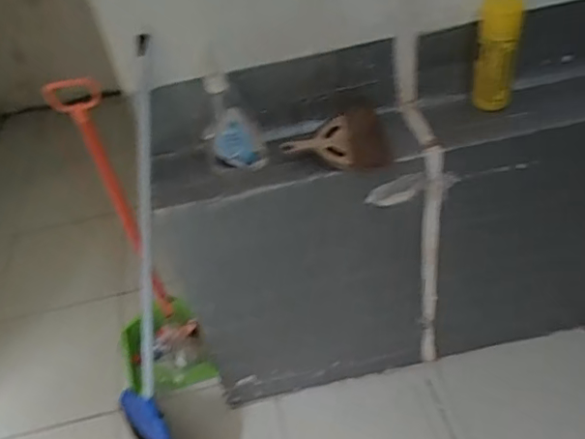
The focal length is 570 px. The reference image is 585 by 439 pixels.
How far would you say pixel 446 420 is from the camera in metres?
1.335

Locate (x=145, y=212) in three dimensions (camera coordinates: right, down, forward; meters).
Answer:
(-0.262, -0.013, 1.009)

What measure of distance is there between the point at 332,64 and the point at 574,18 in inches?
16.83

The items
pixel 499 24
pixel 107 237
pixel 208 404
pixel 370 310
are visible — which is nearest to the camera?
pixel 499 24

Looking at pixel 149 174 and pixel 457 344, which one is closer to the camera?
pixel 149 174

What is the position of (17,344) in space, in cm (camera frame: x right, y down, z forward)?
(-78.4, 35.7, 161.8)

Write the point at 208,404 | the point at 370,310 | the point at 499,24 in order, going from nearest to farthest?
the point at 499,24 → the point at 370,310 → the point at 208,404

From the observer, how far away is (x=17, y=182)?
1.874 metres

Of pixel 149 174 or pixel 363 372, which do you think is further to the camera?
pixel 363 372

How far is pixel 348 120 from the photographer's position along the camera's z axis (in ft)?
3.235

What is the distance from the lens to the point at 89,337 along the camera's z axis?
169.1 cm

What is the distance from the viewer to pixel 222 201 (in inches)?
38.07

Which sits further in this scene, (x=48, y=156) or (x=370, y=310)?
(x=48, y=156)

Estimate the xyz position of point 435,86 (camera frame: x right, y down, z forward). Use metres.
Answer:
(0.266, -0.247, 1.048)

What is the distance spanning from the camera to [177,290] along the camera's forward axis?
4.888 ft

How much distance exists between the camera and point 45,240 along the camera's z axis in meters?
1.812

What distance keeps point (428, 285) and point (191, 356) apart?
2.046 feet

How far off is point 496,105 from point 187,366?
0.939m

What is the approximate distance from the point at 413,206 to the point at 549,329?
23.83 inches

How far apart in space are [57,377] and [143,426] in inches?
23.53

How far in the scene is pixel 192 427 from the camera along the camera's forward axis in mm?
1312

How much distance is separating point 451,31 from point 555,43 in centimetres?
19.6

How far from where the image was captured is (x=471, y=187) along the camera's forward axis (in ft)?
3.372
